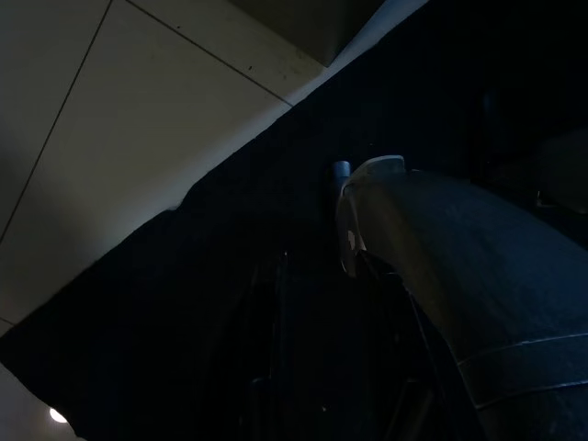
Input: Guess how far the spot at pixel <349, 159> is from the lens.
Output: Approximately 61.2 cm.
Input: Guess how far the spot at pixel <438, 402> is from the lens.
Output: Approximately 6.6 cm.
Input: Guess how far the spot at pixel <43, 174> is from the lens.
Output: Approximately 62.6 cm.
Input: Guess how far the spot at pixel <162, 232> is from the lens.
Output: Approximately 62.4 cm.
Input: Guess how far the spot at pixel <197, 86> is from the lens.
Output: Approximately 59.8 cm.
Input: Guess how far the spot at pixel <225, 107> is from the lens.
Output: Approximately 59.9 cm.
